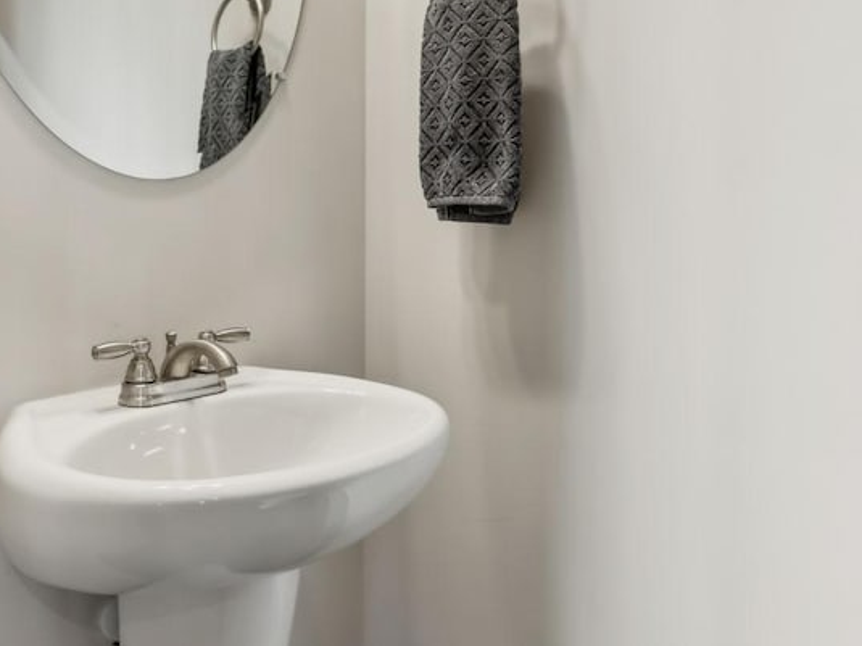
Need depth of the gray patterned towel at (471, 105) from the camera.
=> It's about 4.1 ft away.
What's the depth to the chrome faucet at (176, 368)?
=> Approximately 3.9 ft.
